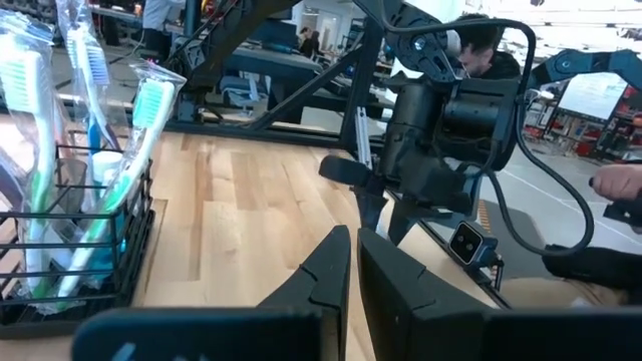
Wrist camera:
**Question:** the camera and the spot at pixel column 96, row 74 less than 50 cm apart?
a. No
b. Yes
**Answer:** b

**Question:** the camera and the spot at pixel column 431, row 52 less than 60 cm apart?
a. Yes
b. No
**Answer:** a

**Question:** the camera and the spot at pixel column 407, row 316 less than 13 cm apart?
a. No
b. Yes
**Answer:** b

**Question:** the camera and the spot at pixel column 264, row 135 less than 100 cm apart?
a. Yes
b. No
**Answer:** a

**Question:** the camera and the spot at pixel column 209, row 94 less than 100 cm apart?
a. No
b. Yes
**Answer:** b

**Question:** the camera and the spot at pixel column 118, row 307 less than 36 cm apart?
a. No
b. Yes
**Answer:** b

